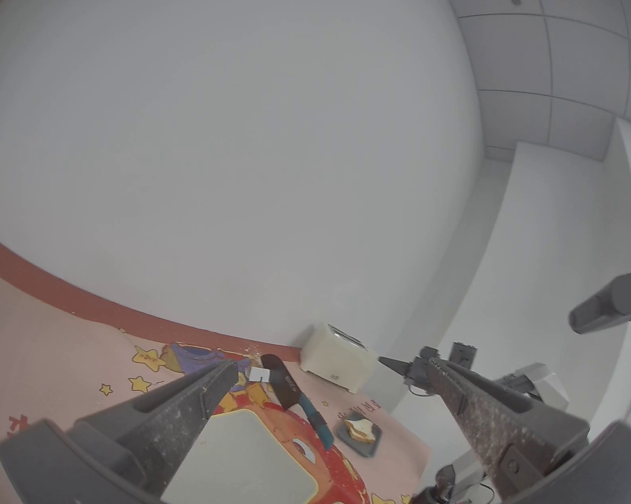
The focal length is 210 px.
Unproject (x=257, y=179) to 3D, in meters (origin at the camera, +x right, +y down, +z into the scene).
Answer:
(-0.143, -0.178, 0.486)

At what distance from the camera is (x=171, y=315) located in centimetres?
45.2

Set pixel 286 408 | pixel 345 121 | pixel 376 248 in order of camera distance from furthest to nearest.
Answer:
pixel 376 248 → pixel 345 121 → pixel 286 408

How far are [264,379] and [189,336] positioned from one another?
211mm

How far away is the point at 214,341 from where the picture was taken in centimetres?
48.7

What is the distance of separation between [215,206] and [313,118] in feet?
1.14

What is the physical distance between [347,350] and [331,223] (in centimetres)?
42.6

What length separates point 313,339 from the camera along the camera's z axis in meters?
0.64

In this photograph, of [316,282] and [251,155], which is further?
[316,282]

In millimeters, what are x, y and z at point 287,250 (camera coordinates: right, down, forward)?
(-83, -5, 609)

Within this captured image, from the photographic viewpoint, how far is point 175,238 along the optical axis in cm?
41.1

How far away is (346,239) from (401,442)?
28.22 inches

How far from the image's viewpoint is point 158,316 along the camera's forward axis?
1.402ft

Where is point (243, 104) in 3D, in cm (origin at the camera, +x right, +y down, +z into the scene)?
(-16.4, -33.3, 39.8)

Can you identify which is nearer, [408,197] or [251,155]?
[251,155]

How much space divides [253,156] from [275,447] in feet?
1.99

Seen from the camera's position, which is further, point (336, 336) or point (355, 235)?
point (355, 235)

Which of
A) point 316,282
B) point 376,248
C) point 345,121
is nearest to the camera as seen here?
point 345,121

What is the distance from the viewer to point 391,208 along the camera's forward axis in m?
0.86

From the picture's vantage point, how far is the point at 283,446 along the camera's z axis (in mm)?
286

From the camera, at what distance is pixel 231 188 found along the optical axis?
455 mm

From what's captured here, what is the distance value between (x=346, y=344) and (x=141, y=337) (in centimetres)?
56.8

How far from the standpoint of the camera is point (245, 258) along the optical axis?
537 millimetres
